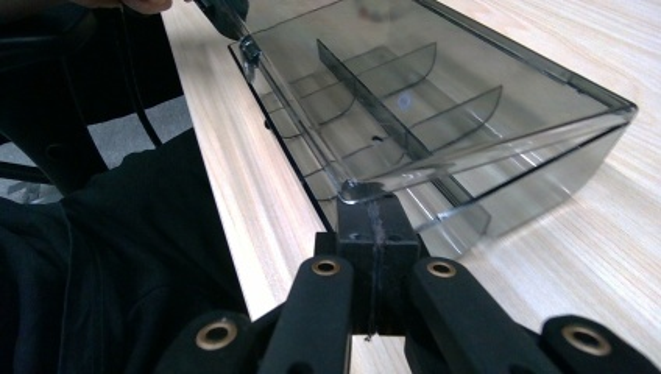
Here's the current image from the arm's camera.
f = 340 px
the box at pixel (437, 102) camera range:
0.217 m
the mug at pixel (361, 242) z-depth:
not found
